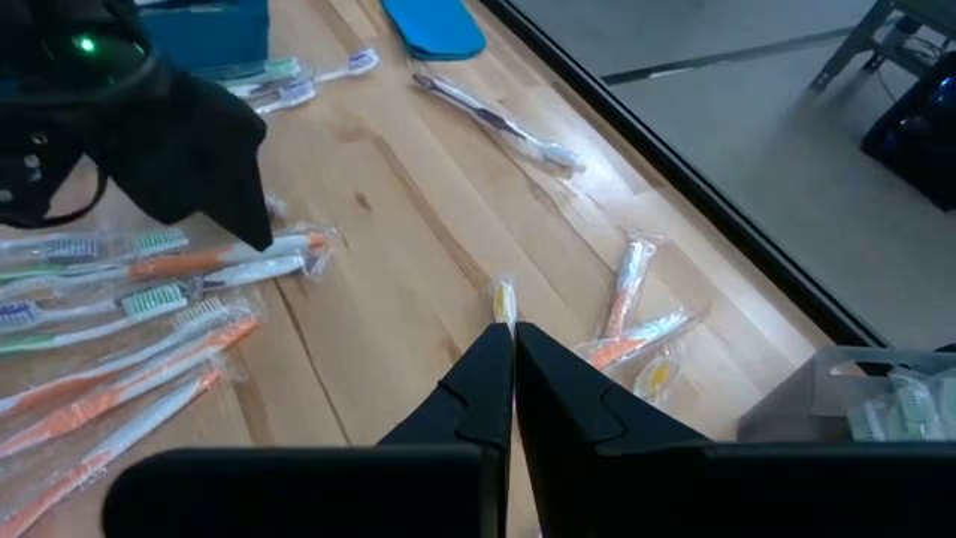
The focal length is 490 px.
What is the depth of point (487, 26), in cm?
58.3
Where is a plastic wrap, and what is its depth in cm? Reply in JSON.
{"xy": [643, 247], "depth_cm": 39.5}
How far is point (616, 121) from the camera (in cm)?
49.8
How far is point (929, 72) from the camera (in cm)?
205.7
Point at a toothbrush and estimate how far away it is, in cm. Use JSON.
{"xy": [542, 150], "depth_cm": 45.5}
